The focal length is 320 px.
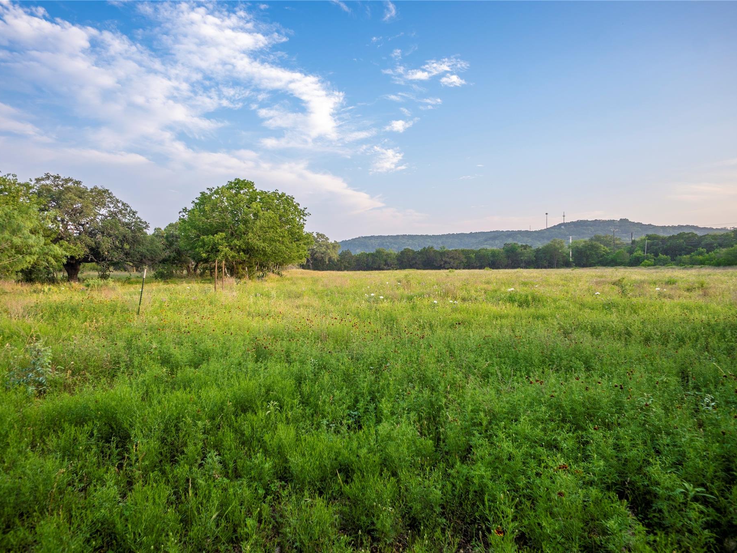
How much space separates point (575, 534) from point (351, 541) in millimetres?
1789

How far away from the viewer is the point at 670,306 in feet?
32.3

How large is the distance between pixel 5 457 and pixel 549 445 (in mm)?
5646

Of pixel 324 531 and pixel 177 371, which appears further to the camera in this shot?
pixel 177 371

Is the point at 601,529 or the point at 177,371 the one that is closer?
the point at 601,529

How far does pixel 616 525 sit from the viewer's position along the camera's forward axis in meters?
2.46

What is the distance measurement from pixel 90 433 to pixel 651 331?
10.5 meters

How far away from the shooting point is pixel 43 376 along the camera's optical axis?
4.73 m

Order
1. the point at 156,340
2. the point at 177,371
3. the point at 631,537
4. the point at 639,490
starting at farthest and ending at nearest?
the point at 156,340, the point at 177,371, the point at 639,490, the point at 631,537

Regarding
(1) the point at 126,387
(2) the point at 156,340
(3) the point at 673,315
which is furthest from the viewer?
(3) the point at 673,315

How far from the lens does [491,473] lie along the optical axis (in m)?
3.14

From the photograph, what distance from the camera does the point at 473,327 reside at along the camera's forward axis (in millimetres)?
8250

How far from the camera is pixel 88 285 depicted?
1688cm

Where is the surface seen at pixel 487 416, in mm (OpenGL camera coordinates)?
(1489, -1777, -4029)

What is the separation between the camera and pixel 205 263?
3046cm

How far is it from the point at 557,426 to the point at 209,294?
12870 millimetres

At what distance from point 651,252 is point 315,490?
91300mm

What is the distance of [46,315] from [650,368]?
13479mm

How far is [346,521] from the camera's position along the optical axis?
286cm

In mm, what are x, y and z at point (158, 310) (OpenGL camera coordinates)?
(-6551, -1061, -9627)

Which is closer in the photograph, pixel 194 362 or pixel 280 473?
pixel 280 473

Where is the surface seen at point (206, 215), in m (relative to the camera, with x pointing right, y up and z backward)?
(-13.44, 4.98, -25.73)

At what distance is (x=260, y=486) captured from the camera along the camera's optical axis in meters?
3.05
